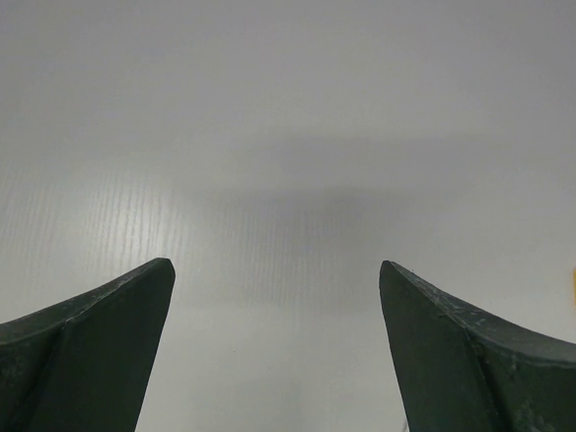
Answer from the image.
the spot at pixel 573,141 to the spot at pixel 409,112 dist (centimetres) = 16.3
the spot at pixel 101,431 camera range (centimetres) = 9.6
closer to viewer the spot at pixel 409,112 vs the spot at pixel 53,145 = spot at pixel 53,145
